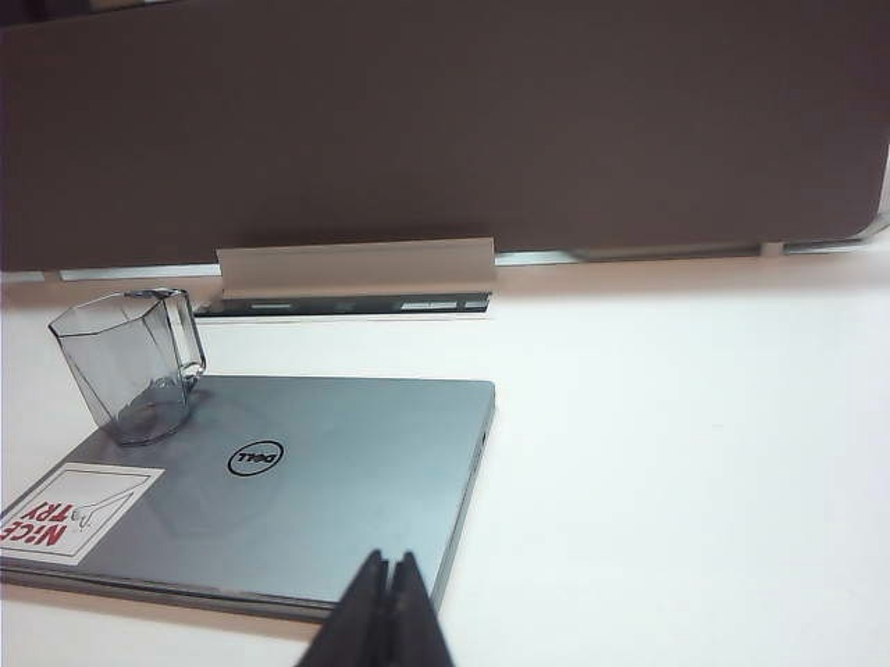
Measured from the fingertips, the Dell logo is 40.0 cm away.
